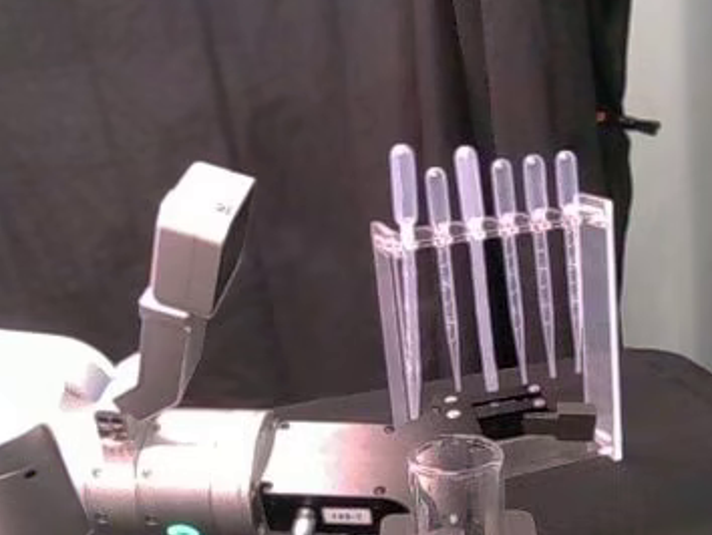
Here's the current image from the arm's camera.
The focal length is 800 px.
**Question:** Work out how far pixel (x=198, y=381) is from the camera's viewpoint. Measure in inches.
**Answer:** The depth is 51.3 in.

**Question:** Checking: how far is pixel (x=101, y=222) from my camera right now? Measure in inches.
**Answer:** 49.1 in from the camera.

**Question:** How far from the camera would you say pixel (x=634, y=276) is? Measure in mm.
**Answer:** Approximately 1467 mm.

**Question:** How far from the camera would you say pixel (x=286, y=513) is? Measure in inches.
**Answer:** Its depth is about 13.7 in.

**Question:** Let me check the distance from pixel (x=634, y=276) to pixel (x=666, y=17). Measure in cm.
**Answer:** Somewhere around 49.3 cm.

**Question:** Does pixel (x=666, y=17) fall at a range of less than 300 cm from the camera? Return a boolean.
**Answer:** True

